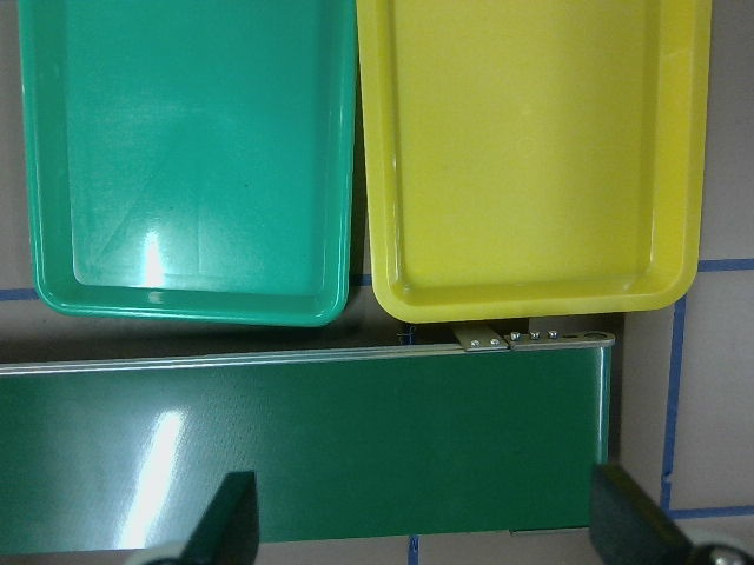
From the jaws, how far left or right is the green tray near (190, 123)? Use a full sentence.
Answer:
The sideways correction needed to align the end effector with the green tray near (190, 123) is 164 mm to the left.
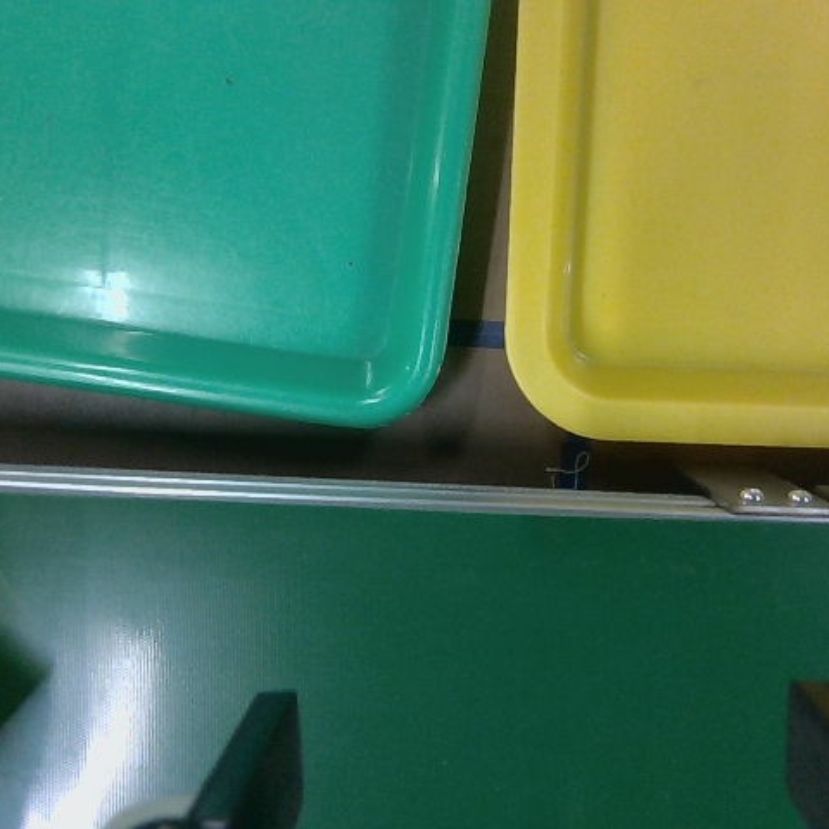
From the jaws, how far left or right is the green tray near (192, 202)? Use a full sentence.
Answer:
The sideways correction needed to align the end effector with the green tray near (192, 202) is 114 mm to the left.
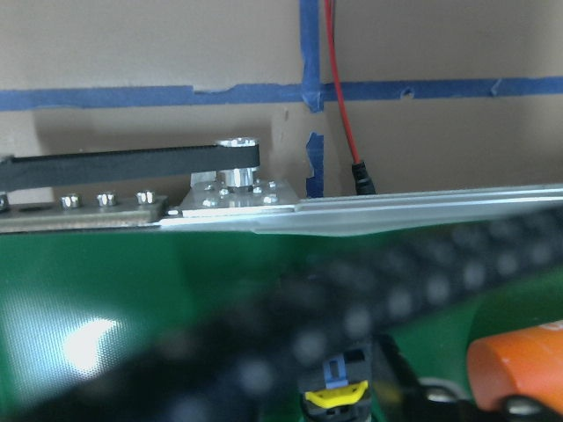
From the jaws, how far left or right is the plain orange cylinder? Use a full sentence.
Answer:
The sideways correction needed to align the end effector with the plain orange cylinder is 76 mm to the right.
